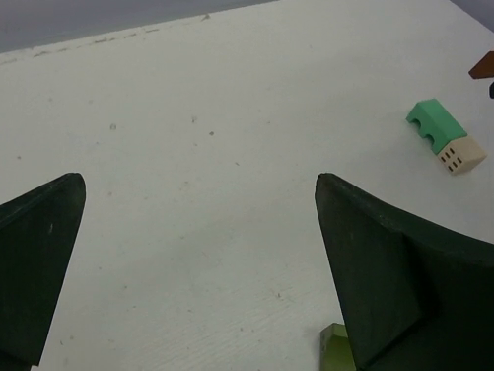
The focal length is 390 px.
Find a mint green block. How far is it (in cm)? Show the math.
Pixel: (438, 124)
Endpoints: (416, 103), (449, 141)
Apparent size = sqrt((449 - 416)**2 + (141 - 103)**2) = 50 px
Real size ~ 5.8 cm
Distance from the camera = focal length * real size / apparent size = 390 * 5.8 / 50 = 45.2 cm
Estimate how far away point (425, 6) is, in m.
0.666
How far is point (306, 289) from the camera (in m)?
0.338
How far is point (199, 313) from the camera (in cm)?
31.3
